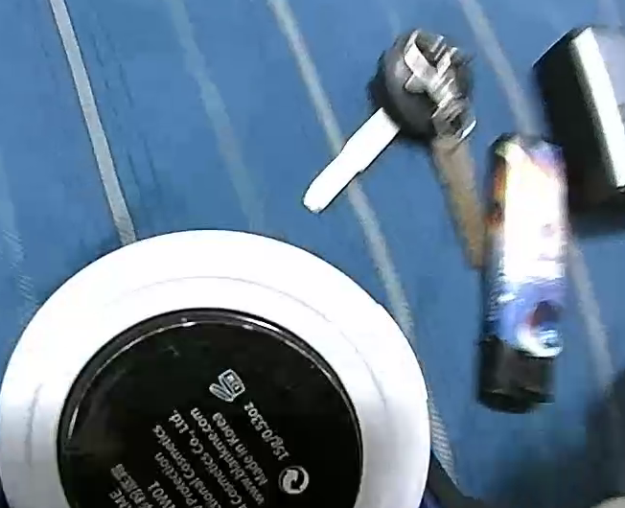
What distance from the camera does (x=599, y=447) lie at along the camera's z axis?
0.585ft

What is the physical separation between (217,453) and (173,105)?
12.2 centimetres

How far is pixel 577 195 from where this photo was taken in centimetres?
18.3

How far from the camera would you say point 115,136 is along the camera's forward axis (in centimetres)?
16.8

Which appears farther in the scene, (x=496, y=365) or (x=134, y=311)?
(x=496, y=365)

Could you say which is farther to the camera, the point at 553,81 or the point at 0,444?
the point at 553,81

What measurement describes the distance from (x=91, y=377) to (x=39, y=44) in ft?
0.453

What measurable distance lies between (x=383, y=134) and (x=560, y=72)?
6.6cm

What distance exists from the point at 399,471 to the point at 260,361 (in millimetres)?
27

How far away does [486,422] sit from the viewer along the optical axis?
173 millimetres

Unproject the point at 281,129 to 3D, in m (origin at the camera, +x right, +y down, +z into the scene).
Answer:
(-0.009, -0.038, 0.176)

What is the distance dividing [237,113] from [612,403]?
0.518 ft

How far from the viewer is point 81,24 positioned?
172mm

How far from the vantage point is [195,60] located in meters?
0.176

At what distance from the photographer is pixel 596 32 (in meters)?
0.169

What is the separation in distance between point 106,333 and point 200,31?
130 millimetres

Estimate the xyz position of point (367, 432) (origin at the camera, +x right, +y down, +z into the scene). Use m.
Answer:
(0.008, 0.025, 0.082)

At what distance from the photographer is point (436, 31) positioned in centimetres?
19.2

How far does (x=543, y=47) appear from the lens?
0.198m

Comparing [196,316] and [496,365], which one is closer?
[196,316]

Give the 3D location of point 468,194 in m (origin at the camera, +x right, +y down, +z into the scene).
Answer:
(0.049, -0.019, 0.179)
